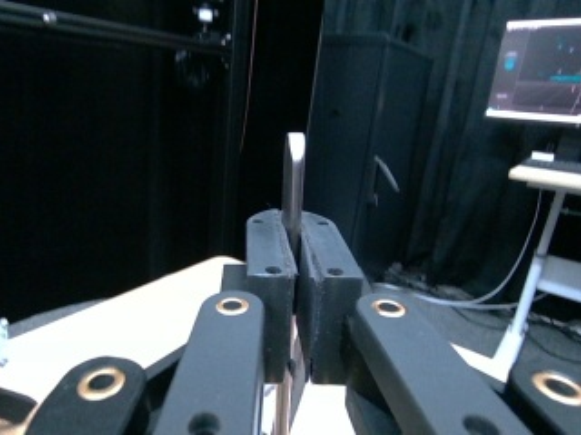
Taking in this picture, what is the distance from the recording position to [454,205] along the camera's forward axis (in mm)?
1992

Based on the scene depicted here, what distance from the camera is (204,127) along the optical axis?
5.007 feet

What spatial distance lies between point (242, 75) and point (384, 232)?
970 mm

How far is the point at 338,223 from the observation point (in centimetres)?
162.9

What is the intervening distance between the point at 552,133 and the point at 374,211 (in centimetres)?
79.0

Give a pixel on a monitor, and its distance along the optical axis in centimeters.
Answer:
[567, 69], 148.1 centimeters

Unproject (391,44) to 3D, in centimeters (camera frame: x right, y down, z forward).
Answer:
(35.4, -61.6, 143.4)

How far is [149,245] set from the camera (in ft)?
4.87

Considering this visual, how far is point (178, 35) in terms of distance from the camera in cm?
122.8

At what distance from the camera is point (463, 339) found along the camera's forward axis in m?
1.66

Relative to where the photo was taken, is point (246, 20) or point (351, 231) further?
point (351, 231)

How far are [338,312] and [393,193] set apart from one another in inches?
71.39

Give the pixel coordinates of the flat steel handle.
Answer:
(293, 178)

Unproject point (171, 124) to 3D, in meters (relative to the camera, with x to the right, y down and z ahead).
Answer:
(-0.441, -0.346, 1.426)

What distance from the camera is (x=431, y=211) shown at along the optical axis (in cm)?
210.5

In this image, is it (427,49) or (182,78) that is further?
(427,49)

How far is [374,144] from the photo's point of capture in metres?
1.52

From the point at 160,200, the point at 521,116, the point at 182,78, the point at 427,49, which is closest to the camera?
the point at 182,78

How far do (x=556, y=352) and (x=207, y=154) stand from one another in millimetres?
1584
